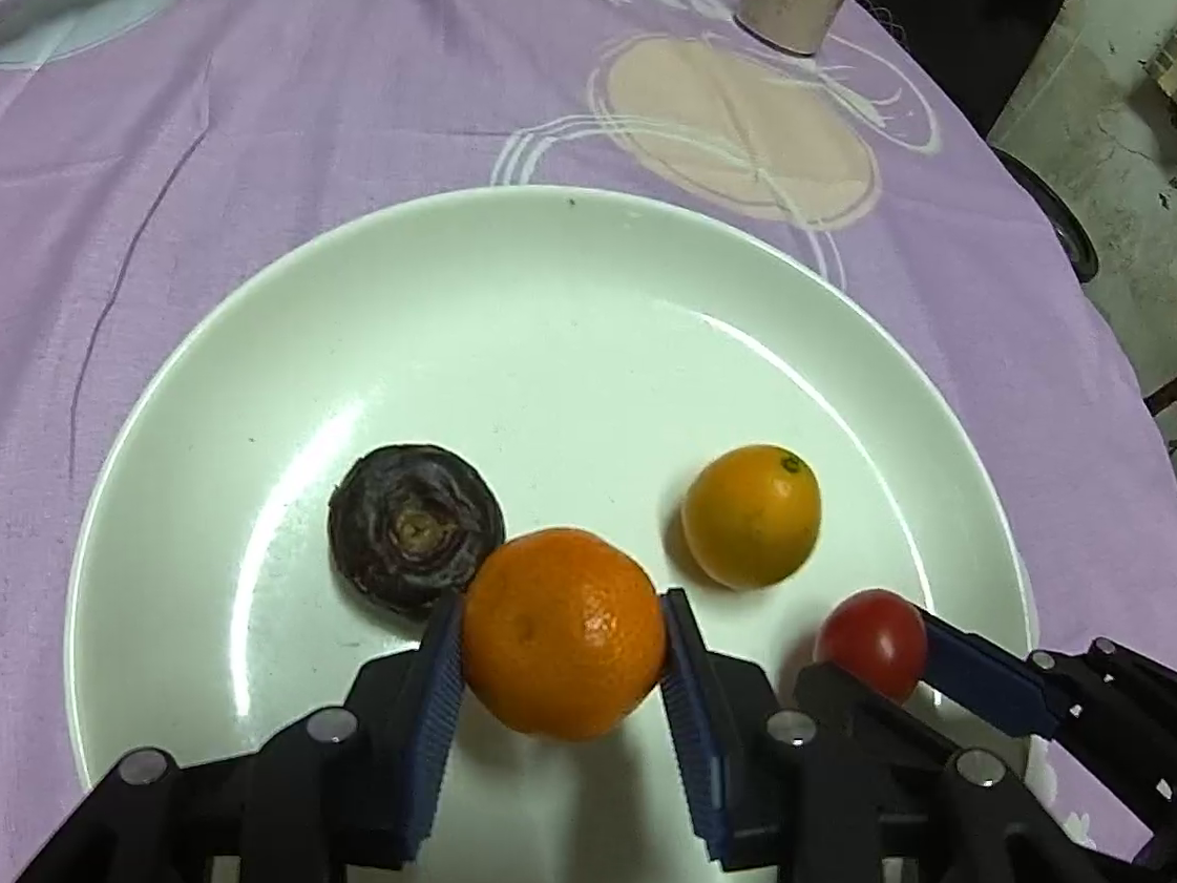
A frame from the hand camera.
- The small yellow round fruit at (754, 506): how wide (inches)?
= 1.4
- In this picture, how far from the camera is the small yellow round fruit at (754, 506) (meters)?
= 0.146
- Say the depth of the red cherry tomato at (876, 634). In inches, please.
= 5.5
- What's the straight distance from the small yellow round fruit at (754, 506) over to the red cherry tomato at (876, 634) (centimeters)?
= 4.6
